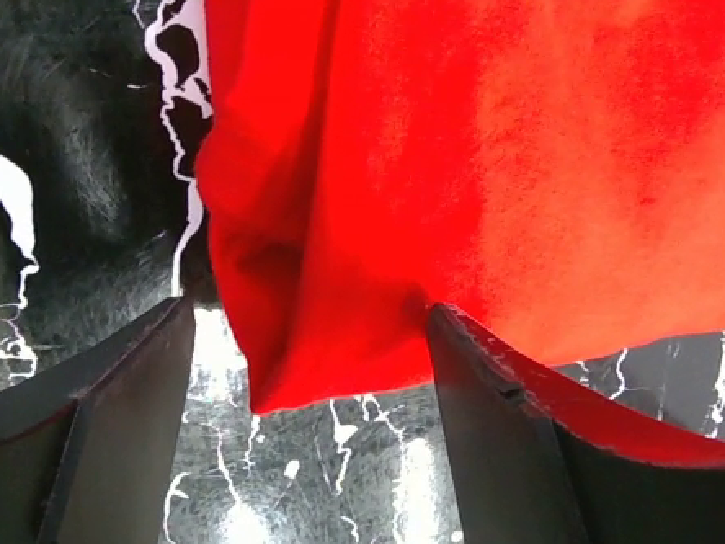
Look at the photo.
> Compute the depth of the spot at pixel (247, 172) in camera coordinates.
138 millimeters
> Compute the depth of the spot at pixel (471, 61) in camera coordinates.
142 millimeters
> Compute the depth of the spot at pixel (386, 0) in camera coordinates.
130 millimeters
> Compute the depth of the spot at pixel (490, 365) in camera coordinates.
109 millimeters
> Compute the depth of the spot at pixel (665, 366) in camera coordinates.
295 millimeters
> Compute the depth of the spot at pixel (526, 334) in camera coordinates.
177 millimeters
